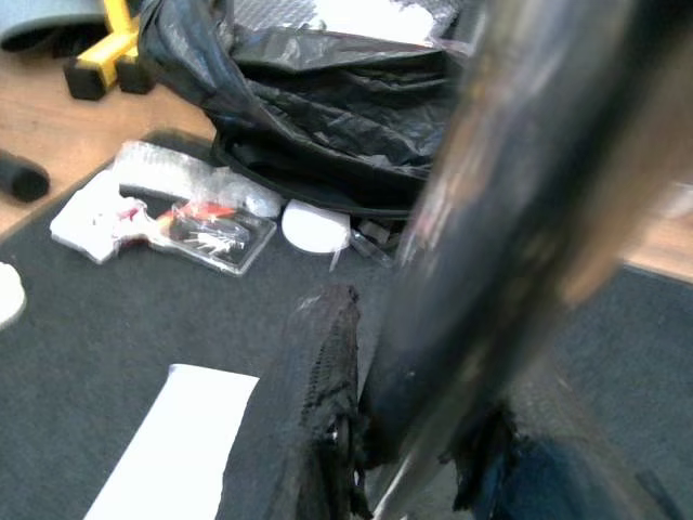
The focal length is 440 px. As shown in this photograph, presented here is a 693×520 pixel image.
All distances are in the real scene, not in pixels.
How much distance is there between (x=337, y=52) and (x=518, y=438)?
46.6cm

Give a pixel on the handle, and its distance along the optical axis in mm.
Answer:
(509, 164), 49 mm

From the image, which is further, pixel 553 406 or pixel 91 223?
pixel 91 223

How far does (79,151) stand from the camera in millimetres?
701

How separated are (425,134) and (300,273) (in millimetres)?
215

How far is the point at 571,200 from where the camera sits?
48 millimetres

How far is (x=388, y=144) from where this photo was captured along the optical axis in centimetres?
49.7

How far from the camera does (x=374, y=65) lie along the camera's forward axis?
0.459 meters

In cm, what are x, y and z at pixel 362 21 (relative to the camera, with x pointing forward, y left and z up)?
(56.9, -2.2, 30.0)

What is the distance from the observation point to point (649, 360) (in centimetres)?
48.0

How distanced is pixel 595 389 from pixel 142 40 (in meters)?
0.609

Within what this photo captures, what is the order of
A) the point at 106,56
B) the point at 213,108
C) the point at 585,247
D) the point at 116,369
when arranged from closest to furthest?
the point at 585,247 < the point at 116,369 < the point at 213,108 < the point at 106,56

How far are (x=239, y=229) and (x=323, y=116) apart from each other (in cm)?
17.8

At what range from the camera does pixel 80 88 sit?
805mm

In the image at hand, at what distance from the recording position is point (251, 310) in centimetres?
48.9

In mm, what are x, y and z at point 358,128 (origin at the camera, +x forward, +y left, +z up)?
(496, -15, 140)

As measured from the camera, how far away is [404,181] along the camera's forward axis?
0.498 meters

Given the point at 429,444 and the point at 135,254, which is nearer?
the point at 429,444
